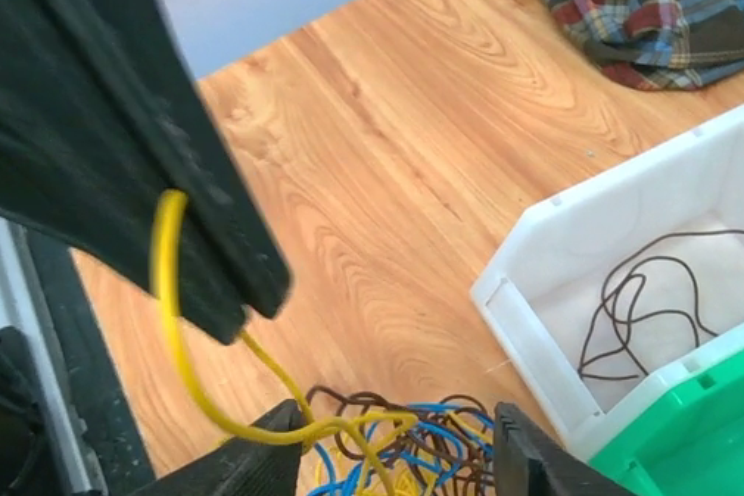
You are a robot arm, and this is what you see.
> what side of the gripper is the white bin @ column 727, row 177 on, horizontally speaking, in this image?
right
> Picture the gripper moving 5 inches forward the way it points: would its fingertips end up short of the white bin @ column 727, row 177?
yes
